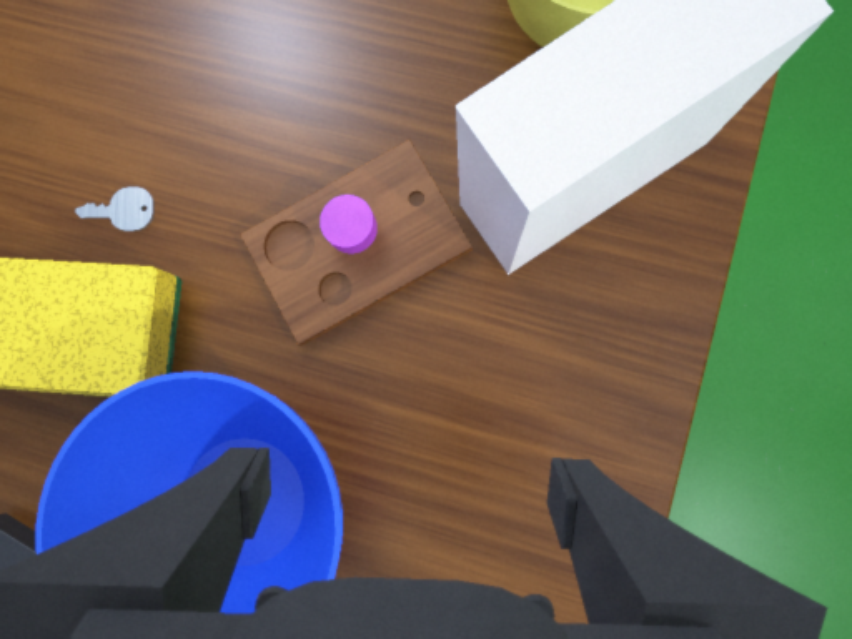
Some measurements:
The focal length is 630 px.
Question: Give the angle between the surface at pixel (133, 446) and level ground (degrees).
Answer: 64

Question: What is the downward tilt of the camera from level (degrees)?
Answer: 82

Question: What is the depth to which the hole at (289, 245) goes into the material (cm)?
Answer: 0.5

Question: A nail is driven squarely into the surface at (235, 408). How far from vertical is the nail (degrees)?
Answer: 62

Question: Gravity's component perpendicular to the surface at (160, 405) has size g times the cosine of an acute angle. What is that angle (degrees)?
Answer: 69

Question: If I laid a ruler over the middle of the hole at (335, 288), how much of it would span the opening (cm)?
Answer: 1.9

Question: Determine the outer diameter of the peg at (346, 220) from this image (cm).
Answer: 2.9

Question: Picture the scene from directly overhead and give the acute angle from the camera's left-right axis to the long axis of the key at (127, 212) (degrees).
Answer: 1

